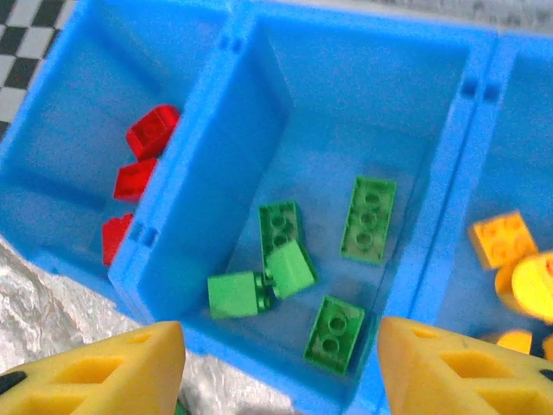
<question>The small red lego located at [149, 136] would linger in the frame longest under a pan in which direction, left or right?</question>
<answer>Left.</answer>
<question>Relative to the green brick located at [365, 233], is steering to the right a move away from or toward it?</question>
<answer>Toward.</answer>
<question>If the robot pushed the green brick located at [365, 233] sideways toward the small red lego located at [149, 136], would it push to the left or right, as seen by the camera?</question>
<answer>Left.</answer>
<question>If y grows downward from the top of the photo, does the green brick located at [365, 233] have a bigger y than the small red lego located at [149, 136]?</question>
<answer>Yes.</answer>
